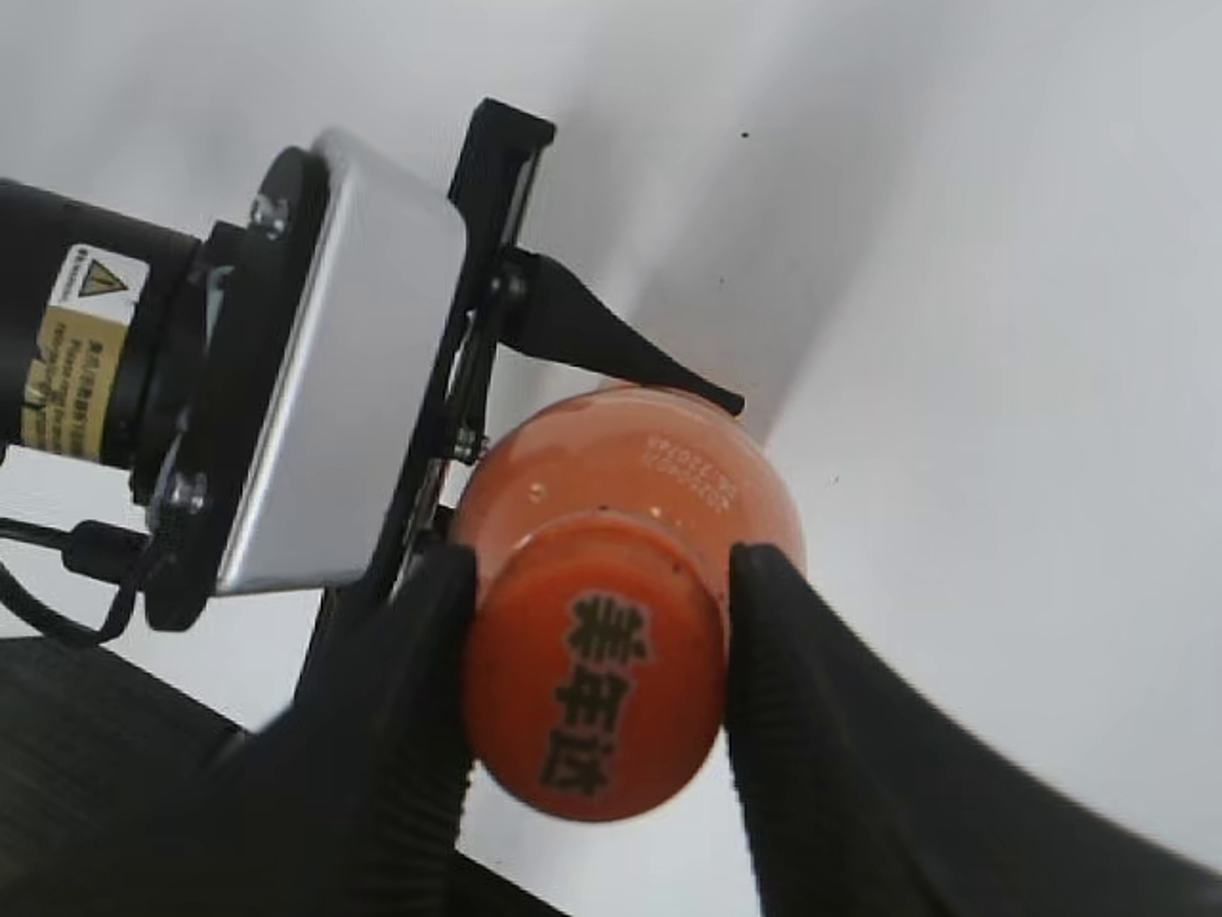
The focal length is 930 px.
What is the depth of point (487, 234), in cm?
22.7
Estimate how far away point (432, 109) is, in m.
0.34
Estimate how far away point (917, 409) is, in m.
0.33
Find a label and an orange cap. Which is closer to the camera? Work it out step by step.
Label: pixel (100, 285), depth ≈ 19.2 cm
Orange cap: pixel (596, 644), depth ≈ 10.0 cm
Comparison: 10.0 < 19.2
Closer to the camera: orange cap
